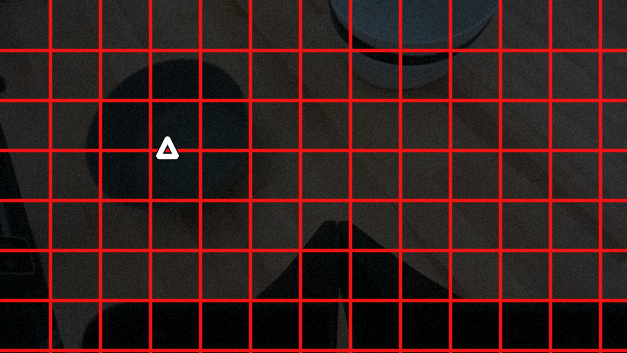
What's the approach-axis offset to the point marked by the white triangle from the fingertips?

24.8 centimetres

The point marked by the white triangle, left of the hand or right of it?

left

